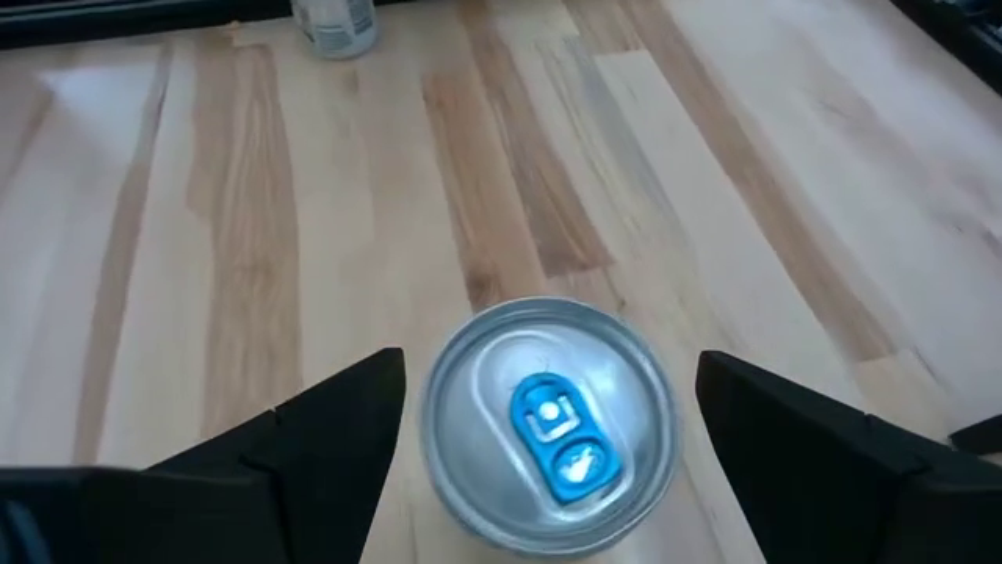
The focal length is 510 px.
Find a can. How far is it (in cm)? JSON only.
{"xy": [335, 25], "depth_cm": 35.2}
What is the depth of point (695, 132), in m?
0.337
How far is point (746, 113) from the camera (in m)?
0.348
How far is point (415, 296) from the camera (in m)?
0.269
